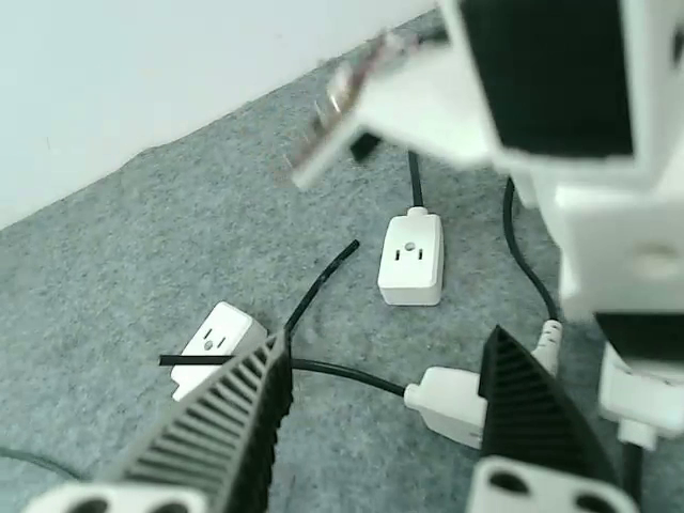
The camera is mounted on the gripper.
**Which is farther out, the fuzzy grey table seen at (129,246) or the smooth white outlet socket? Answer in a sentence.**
Comparing the fuzzy grey table with the smooth white outlet socket, the object at greater depth is the fuzzy grey table.

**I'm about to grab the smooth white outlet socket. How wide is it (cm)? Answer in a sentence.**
The smooth white outlet socket has a width of 3.1 cm.

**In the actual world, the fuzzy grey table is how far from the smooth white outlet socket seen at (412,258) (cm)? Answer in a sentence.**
Going straight from the fuzzy grey table to the smooth white outlet socket covers 23.6 cm.

